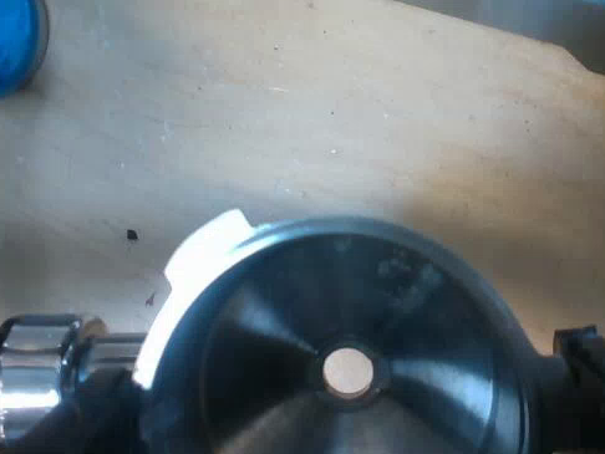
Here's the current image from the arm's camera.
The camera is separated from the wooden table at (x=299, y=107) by 26 cm.
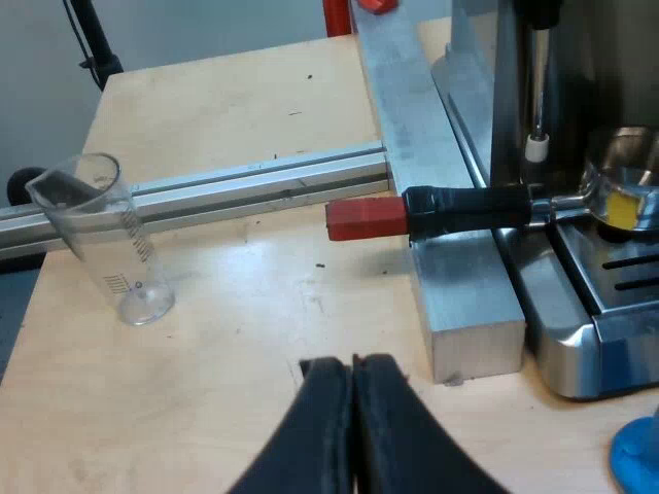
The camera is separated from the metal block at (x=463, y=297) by 35 cm.
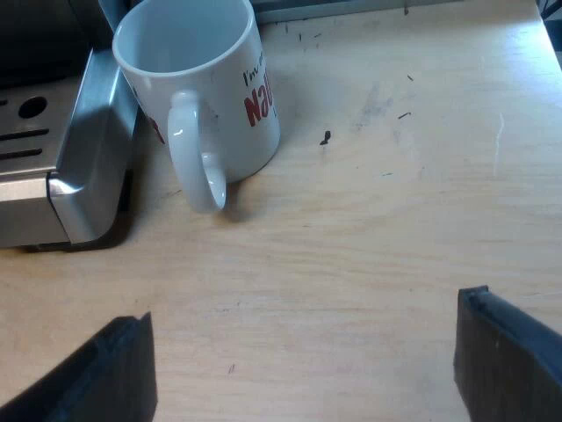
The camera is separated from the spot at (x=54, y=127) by 33 cm.
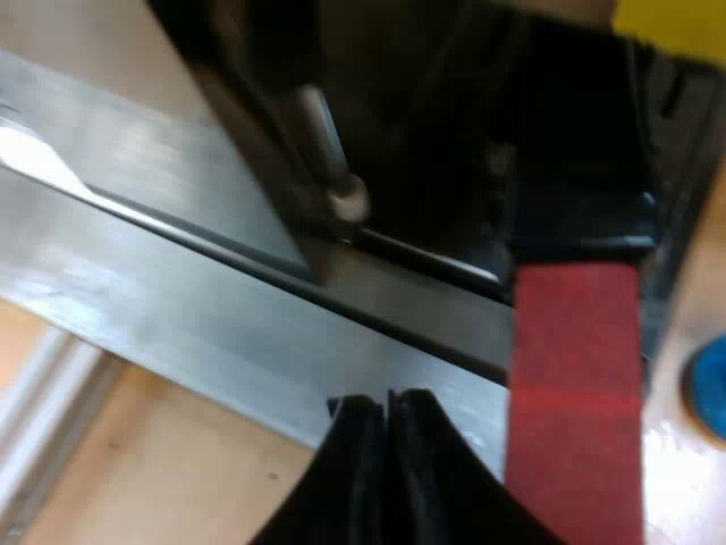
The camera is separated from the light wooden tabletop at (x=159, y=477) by 31 cm.
